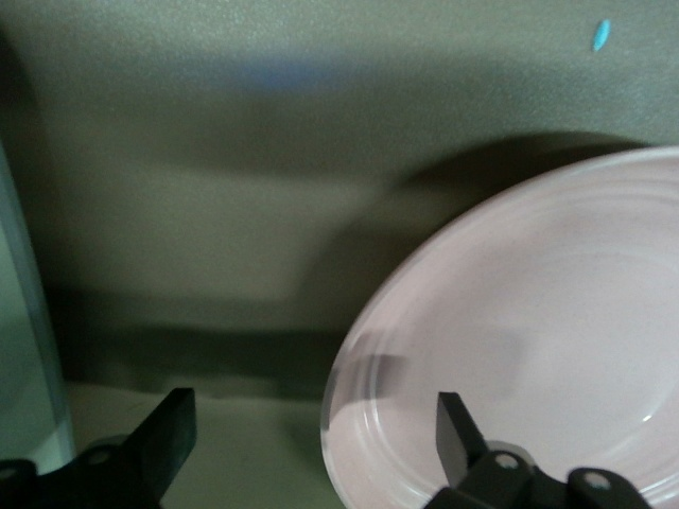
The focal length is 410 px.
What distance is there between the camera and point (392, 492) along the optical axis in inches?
7.05

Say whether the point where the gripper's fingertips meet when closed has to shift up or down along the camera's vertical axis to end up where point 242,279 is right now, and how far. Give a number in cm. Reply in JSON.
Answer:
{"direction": "up", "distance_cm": 5.5}

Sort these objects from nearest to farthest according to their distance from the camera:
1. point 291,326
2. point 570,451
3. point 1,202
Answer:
point 1,202 < point 291,326 < point 570,451

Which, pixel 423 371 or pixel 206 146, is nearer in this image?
pixel 206 146

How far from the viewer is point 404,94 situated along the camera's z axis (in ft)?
0.400

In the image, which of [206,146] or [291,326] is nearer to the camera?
[206,146]

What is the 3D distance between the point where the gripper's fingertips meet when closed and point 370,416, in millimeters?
22

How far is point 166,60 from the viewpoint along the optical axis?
115 mm

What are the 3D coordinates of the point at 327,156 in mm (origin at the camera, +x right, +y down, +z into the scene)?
(-5, -32, 129)

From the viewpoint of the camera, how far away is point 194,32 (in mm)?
113

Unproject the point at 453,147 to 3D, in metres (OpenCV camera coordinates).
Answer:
(0.035, -0.035, 0.129)

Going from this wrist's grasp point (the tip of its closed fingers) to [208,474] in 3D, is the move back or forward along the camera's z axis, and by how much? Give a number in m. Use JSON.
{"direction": "forward", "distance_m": 0.024}

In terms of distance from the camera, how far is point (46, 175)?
0.127m

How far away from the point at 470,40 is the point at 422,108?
0.072 ft

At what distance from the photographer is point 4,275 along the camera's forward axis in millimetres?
110

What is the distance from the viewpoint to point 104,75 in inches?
4.57

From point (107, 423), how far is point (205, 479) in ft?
0.169

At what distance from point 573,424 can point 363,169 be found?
145 mm

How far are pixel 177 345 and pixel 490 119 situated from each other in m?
0.136

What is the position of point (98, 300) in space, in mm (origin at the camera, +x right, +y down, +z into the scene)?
(-88, 15, 147)

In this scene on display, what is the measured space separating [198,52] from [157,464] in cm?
12.0

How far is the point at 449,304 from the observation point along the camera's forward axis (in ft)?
0.500

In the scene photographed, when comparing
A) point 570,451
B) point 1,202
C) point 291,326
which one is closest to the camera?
point 1,202

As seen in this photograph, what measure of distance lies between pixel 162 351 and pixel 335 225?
8.4 cm

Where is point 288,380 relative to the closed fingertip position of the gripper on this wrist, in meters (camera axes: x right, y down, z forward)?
(-0.012, -0.013, 0.002)

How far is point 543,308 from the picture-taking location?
0.152 m

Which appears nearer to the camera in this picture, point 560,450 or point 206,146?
point 206,146
